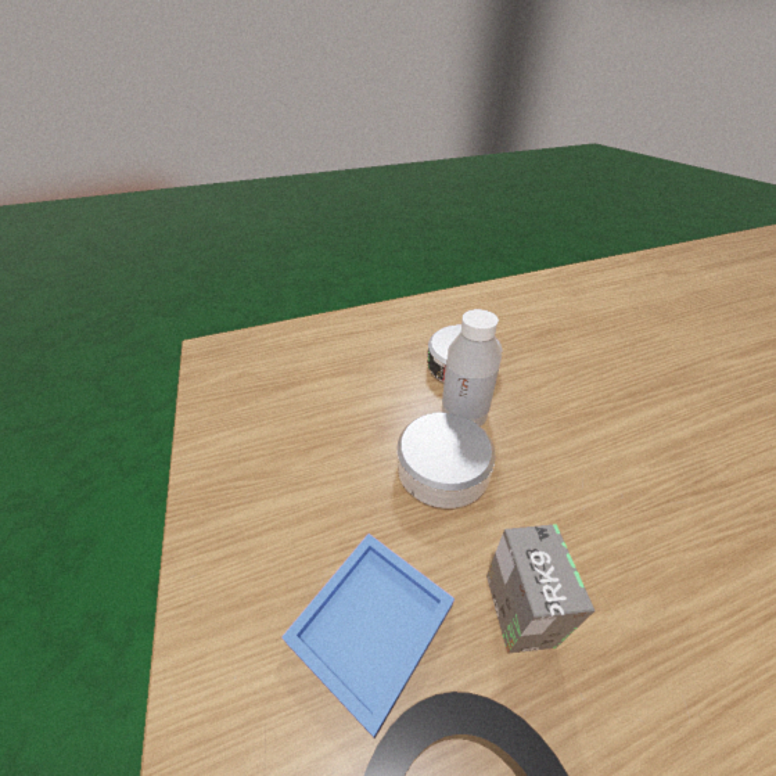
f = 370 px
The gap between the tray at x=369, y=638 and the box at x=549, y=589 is 29 millimetres.
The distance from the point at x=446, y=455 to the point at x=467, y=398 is 66 millimetres.
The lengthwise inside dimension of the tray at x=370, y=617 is 73 millimetres.
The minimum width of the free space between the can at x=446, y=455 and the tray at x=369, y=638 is 52 millimetres.
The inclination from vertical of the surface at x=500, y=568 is 0 deg.
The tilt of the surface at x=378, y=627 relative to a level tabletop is 0 deg.
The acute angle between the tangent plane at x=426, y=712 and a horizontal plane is 0 deg.
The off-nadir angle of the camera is 48 deg.
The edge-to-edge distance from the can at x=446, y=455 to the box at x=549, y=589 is 55 millimetres.
